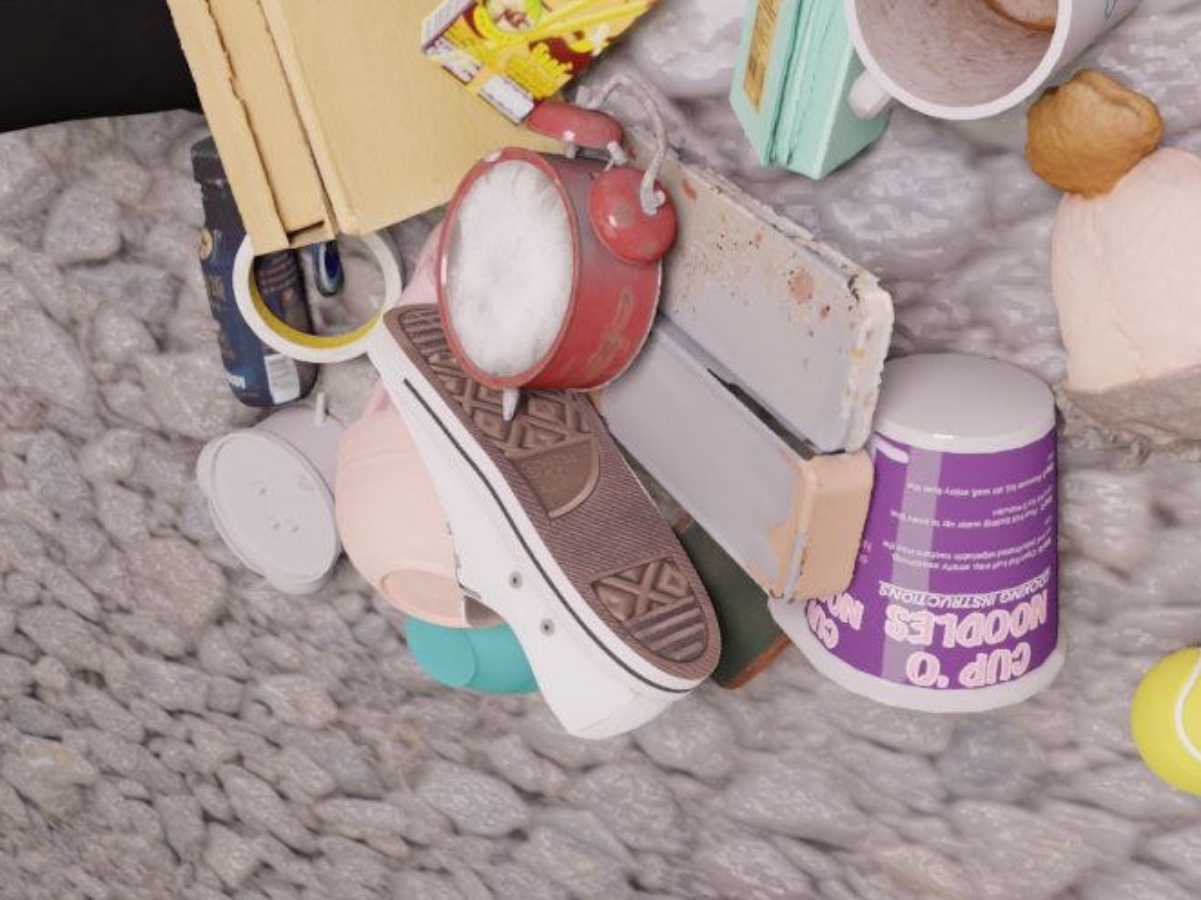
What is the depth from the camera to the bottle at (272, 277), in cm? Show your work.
Opposite edges: (211, 137), (272, 407)
True size across the view ≈ 16.2 cm
Size in pixels = √((272 - 211)² + (407 - 137)²) = 277 px
Focal length ≈ 1660 px
Distance = focal length · true size / size in pixels = 1660 · 16.2 / 277 = 97.1 cm
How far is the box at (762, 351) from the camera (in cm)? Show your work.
Opposite edges: (673, 157), (840, 591)
True size across the view ≈ 20.9 cm
Size in pixels = √((840 - 673)² + (591 - 157)²) = 465 px
Distance = focal length · true size / size in pixels = 1660 · 20.9 / 465 = 74.6 cm
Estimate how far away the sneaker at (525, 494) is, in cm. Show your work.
Opposite edges: (399, 305), (662, 713)
True size across the view ≈ 23.7 cm
Size in pixels = √((662 - 399)² + (713 - 305)²) = 485 px
Distance = focal length · true size / size in pixels = 1660 · 23.7 / 485 = 81.1 cm
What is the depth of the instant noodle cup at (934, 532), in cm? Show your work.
Opposite edges: (925, 353), (925, 713)
True size across the view ≈ 15.8 cm
Size in pixels = 713 - 353 = 360 px
Distance = focal length · true size / size in pixels = 1660 · 15.8 / 360 = 72.9 cm
